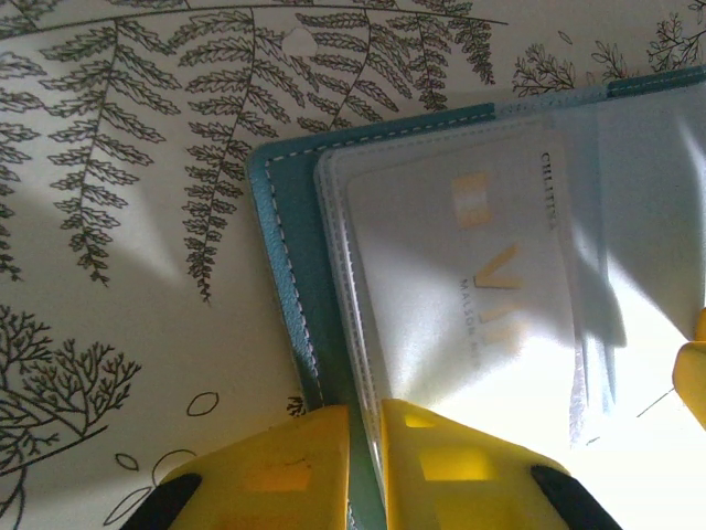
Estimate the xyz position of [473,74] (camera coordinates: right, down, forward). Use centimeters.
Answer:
(2.9, -4.7, 10.6)

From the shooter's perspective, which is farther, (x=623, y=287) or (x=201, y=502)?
(x=623, y=287)

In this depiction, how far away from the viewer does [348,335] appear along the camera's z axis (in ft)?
0.297

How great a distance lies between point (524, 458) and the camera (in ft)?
0.215

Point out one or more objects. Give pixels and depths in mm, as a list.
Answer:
- teal wallet [289, 243]: 85 mm
- pale credit card [464, 275]: 97 mm

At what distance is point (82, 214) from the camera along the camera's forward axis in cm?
7.4

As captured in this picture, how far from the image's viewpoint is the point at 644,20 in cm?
13.1

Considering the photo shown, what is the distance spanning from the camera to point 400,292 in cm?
9.2

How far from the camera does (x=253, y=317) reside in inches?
3.44

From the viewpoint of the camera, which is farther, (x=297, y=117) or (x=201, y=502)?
(x=297, y=117)

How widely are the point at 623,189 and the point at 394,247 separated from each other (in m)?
0.074

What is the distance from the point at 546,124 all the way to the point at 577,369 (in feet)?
0.220

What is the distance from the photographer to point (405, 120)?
94 millimetres

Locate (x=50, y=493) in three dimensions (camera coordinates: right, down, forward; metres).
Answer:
(-0.054, 0.040, 0.075)

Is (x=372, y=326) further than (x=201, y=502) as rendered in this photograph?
Yes

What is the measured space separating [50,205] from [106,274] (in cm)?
1.4

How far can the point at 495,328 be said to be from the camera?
103 millimetres

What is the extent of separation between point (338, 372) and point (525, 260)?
0.172ft
